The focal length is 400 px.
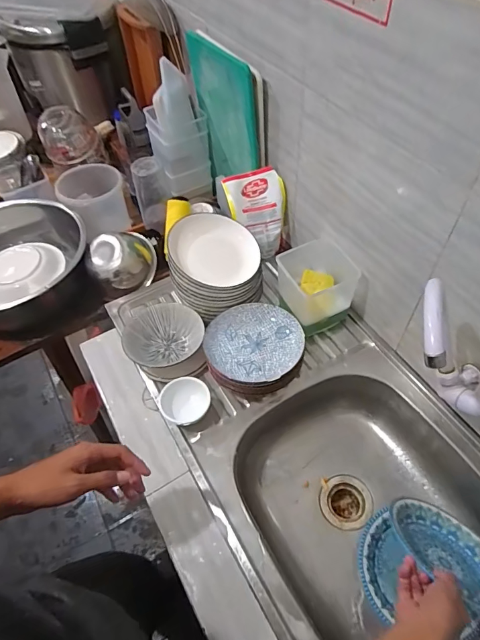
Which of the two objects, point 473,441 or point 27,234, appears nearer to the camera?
point 473,441

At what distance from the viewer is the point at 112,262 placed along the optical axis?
97.7cm

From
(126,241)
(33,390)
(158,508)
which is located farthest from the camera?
(33,390)

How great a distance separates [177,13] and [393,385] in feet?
3.373

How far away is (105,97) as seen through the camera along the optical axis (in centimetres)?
140.7

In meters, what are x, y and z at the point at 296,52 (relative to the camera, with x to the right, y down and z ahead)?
(0.104, -0.484, 0.759)

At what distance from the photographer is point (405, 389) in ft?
2.632

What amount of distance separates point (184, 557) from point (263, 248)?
702mm

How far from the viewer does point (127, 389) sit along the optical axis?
2.755 feet

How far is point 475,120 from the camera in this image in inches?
20.28

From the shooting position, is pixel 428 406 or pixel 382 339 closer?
pixel 428 406

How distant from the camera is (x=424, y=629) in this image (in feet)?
1.444

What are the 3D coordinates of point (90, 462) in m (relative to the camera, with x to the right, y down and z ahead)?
(-0.189, 0.181, 0.510)

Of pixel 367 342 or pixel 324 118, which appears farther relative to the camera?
pixel 367 342

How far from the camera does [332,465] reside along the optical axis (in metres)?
0.836

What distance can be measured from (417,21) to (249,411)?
662mm

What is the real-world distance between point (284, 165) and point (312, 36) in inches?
10.50

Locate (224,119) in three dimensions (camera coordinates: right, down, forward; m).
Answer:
(-0.037, -0.490, 1.024)

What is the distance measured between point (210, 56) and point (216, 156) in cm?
25.2

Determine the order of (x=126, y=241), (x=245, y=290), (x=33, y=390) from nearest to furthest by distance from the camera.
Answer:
(x=245, y=290) < (x=126, y=241) < (x=33, y=390)

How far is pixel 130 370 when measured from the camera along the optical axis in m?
0.860

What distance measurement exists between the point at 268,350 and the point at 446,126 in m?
0.474

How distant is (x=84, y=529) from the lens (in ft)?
4.611
